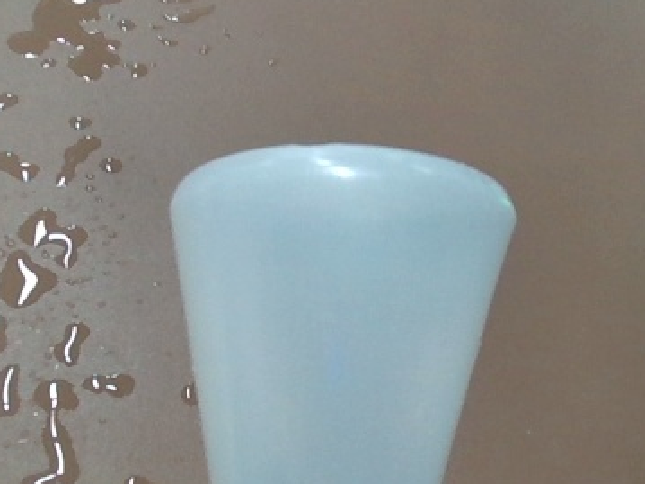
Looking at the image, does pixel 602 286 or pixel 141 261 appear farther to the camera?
pixel 602 286

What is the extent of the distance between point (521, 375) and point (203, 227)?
0.283 m

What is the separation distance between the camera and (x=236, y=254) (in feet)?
0.405

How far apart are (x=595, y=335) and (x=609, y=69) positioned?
0.217 m

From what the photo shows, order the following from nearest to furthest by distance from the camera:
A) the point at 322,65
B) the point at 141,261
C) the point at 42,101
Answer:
the point at 141,261 → the point at 42,101 → the point at 322,65

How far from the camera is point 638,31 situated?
521 mm

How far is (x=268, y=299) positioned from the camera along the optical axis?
12.0 centimetres

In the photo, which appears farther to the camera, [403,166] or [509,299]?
[509,299]

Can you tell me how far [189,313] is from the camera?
13.3cm

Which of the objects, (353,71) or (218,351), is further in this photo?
(353,71)

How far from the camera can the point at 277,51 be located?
43.8 cm

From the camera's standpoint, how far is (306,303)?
0.117m

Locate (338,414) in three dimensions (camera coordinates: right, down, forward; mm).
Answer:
(3, 28, 115)

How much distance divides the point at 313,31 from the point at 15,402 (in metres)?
0.278

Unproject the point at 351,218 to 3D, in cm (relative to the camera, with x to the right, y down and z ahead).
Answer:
(0.5, -0.4, 11.7)

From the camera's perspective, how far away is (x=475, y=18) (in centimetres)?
48.9

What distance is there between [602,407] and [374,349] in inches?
11.89

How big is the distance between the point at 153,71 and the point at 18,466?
224 mm

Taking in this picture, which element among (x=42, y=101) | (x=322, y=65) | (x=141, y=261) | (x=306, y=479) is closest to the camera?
(x=306, y=479)

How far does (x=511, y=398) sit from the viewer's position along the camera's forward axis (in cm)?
36.2

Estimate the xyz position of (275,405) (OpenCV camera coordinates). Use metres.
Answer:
(-0.008, 0.028, 0.118)

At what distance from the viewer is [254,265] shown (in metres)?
0.121

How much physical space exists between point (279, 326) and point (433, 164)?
3.9cm
